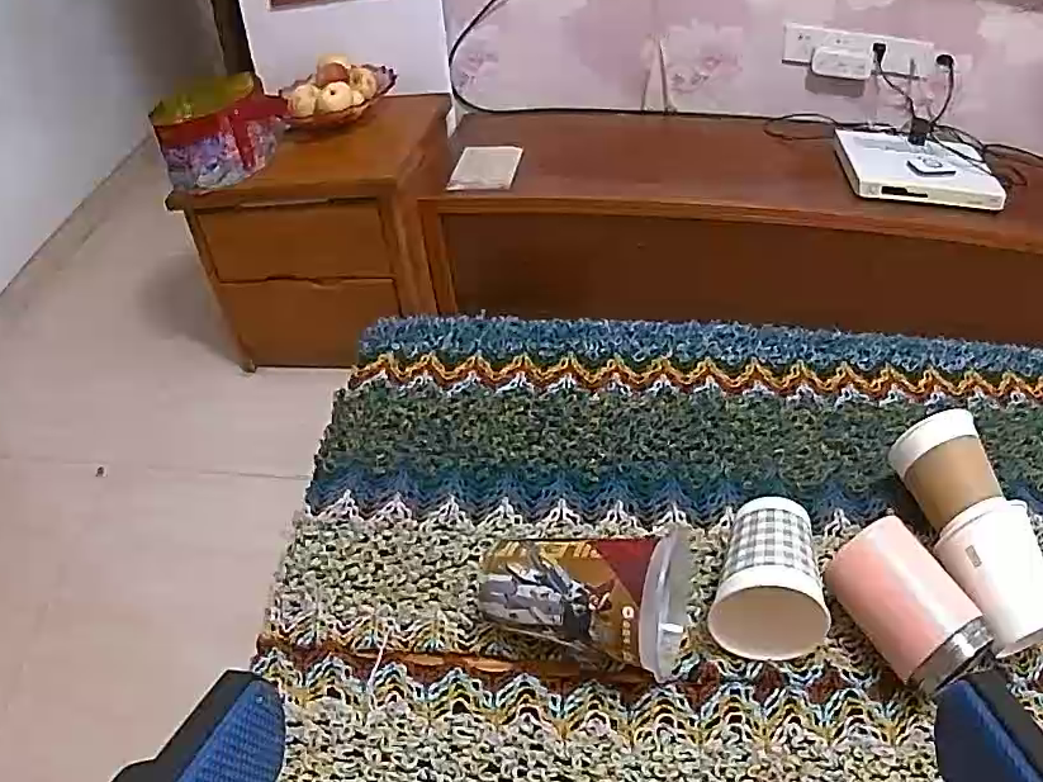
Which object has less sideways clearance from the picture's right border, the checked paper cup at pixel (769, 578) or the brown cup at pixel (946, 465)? the brown cup
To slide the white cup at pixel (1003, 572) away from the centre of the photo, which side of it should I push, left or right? left
